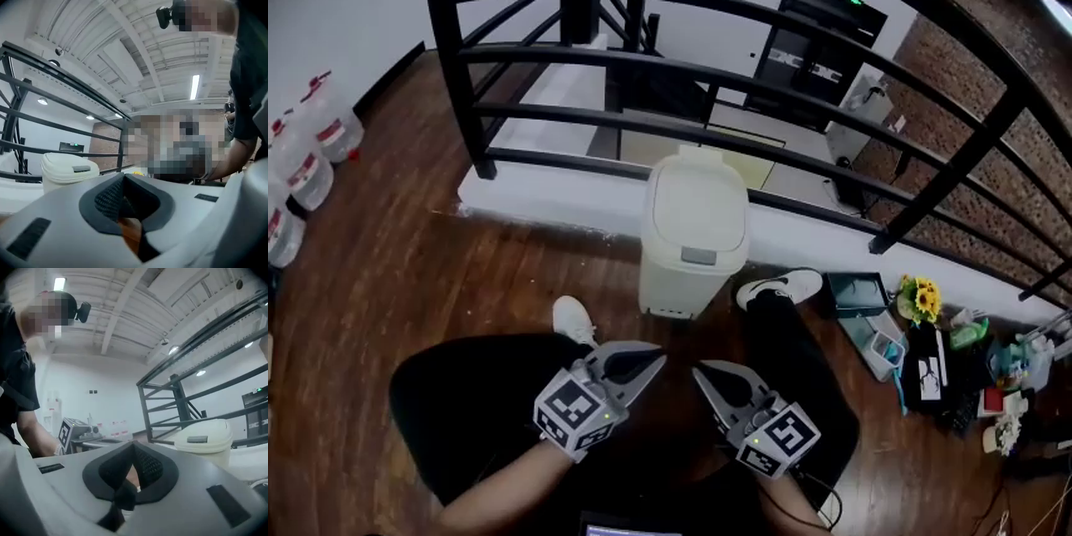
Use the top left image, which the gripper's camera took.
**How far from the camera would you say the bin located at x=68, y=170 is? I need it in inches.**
~7.5in

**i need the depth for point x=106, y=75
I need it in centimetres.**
~299.0cm

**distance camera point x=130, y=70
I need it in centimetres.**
~248.5cm

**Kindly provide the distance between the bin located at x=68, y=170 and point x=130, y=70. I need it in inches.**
~133.0in

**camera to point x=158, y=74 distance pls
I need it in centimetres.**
~300.9cm

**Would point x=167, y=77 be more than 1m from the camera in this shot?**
yes

